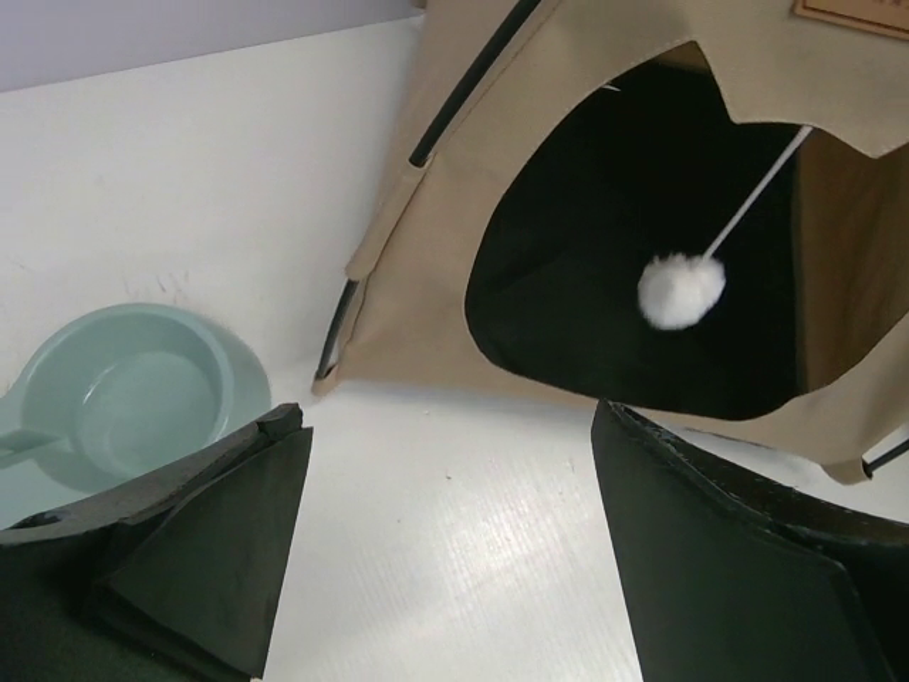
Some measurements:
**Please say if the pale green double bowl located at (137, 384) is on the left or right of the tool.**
left

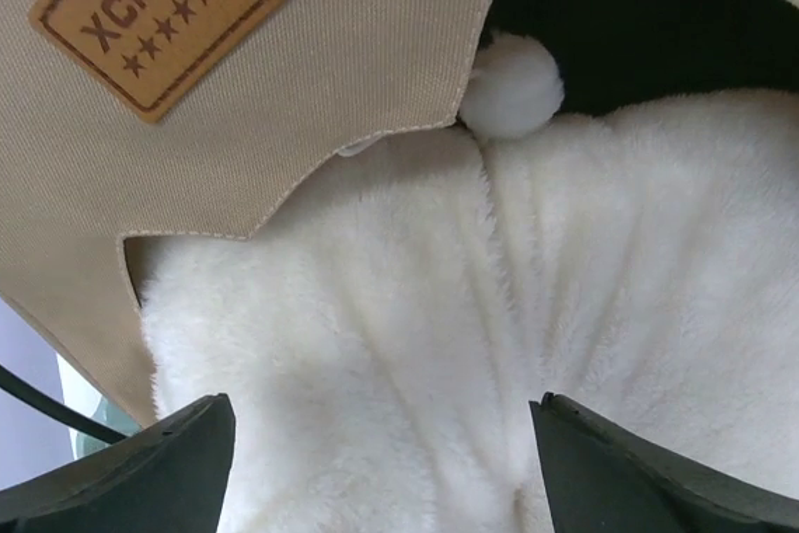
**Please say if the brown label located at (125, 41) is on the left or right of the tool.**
left

